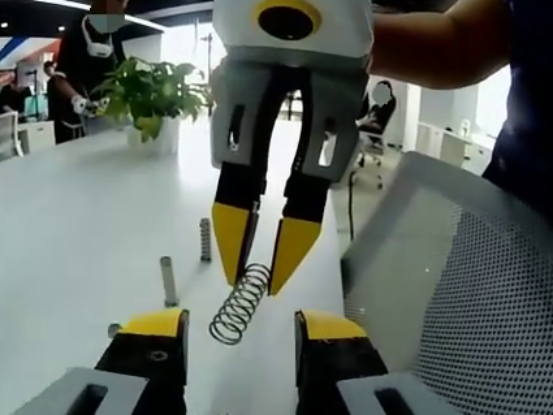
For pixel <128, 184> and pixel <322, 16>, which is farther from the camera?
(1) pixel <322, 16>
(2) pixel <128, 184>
(2)
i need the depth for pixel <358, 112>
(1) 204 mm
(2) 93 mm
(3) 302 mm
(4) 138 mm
(4)
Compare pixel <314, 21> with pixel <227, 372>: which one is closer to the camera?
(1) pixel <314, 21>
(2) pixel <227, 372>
(1)
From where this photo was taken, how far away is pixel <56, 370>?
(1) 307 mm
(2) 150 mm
(2)
